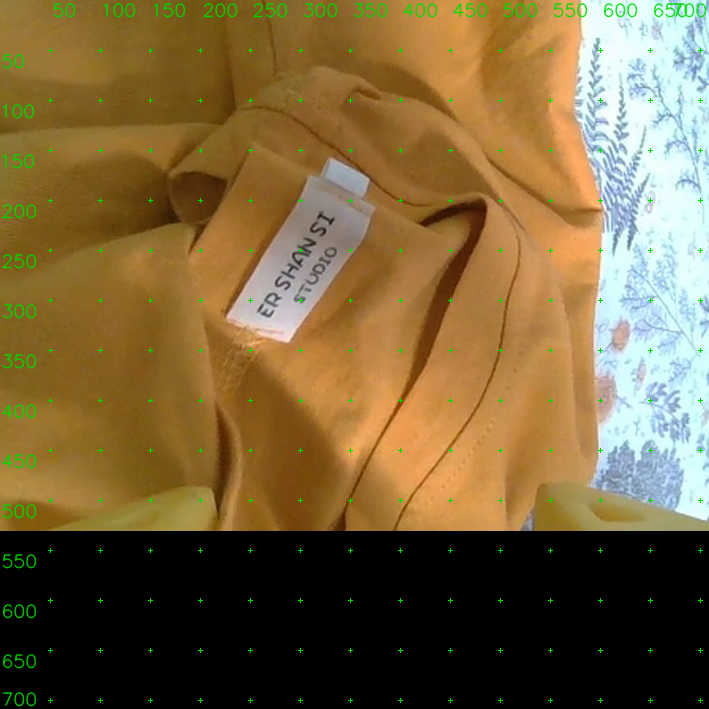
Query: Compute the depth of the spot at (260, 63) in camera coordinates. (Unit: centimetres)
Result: 16.2 cm
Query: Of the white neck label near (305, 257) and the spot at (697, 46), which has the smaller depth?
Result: the white neck label near (305, 257)
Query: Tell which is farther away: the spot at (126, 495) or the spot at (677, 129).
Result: the spot at (677, 129)
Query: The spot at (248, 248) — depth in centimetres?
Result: 13.2 cm
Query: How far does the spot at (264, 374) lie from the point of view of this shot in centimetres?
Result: 13.9 cm
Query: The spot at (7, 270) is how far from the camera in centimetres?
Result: 12.6 cm
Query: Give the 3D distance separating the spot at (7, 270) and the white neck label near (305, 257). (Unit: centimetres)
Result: 6.1 cm
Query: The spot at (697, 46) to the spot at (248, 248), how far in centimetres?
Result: 37.0 cm
